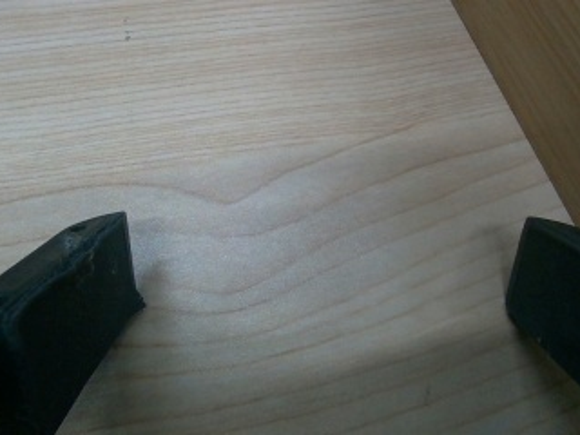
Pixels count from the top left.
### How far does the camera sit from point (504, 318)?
11 cm

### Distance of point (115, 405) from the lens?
10 cm

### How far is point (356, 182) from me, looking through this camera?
12 cm

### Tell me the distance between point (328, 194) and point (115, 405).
8 cm

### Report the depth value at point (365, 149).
12 cm

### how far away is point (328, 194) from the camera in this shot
12 cm

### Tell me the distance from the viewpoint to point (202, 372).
10 cm

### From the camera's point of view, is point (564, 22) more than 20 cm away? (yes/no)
no

